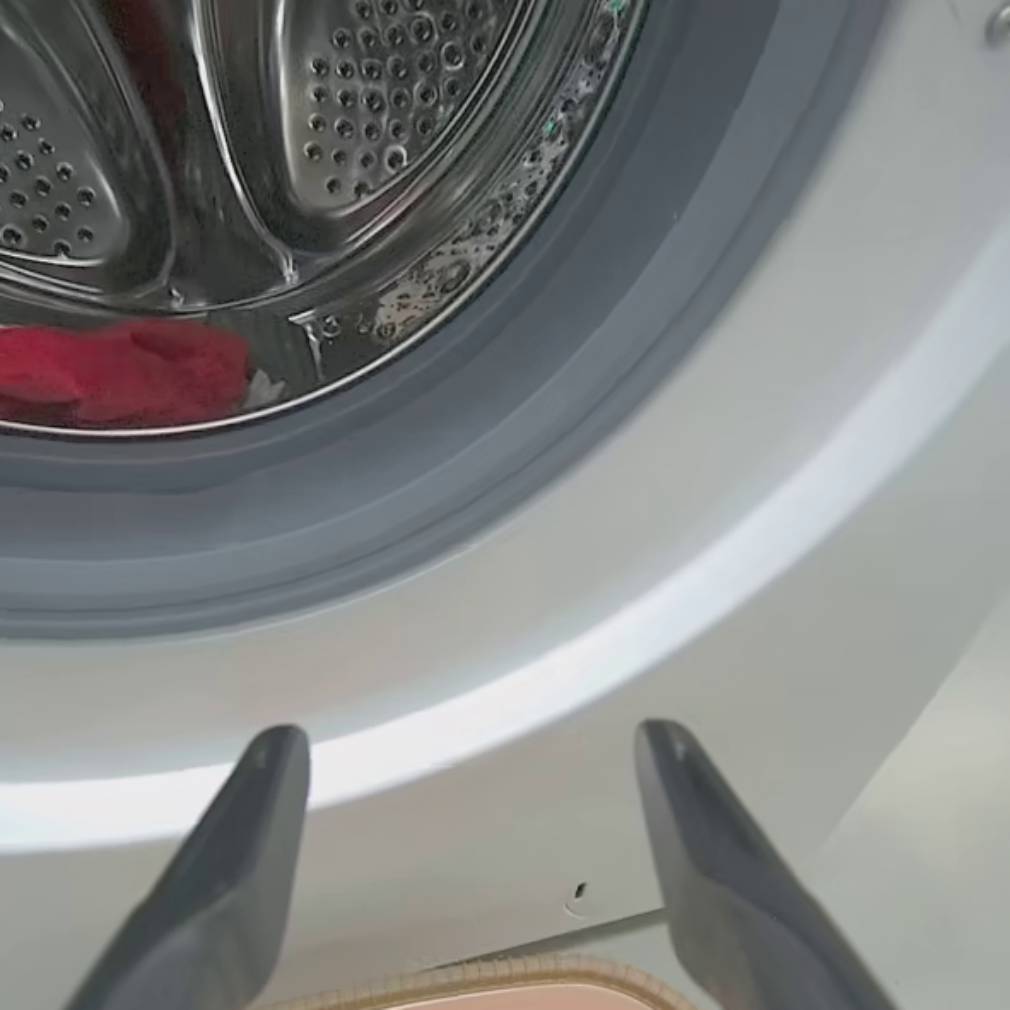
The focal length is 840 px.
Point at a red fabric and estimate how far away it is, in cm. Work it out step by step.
Position in the image: (142, 373)
Opposite edges: (48, 425), (58, 328)
Size in pixels = √((58 - 48)² + (425 - 328)²) = 98 px
True size ≈ 3.1 cm
Depth = focal length · true size / size in pixels = 840 · 3.1 / 98 = 26.6 cm
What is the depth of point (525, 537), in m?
0.239
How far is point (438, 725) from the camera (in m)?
0.277
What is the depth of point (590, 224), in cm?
20.2
